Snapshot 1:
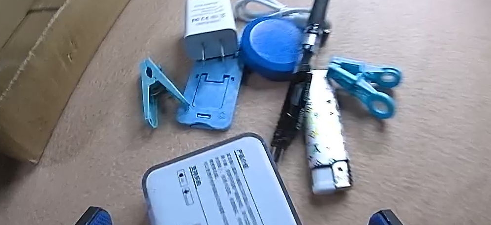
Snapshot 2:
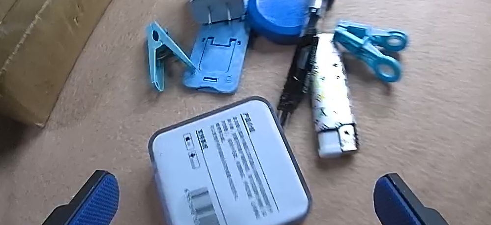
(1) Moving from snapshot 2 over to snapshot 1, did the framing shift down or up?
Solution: Up.
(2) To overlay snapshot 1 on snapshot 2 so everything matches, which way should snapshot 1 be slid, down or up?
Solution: Up.
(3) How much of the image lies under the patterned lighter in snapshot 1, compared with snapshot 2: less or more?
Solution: Less.
